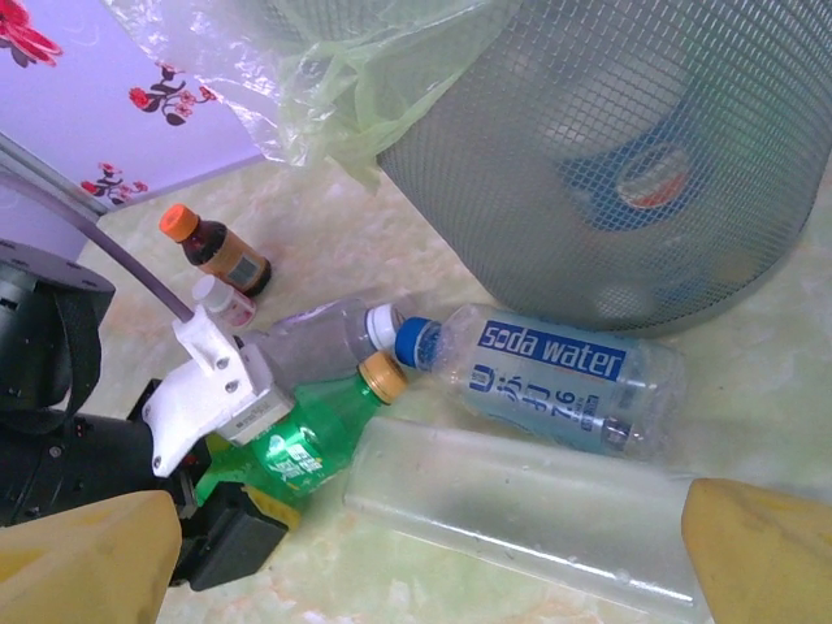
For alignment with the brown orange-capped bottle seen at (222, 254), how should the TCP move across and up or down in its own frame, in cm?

left 17 centimetres and down 6 centimetres

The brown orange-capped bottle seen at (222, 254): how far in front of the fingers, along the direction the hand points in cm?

~35 centimetres

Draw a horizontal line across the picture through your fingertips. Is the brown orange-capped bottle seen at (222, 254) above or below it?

above

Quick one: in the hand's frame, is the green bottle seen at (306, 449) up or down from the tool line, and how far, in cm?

down 13 centimetres

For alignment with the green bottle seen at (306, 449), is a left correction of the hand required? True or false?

true

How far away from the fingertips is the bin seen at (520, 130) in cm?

~12 centimetres

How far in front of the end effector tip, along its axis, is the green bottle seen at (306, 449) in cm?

~17 centimetres

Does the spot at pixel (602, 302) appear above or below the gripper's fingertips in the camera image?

above

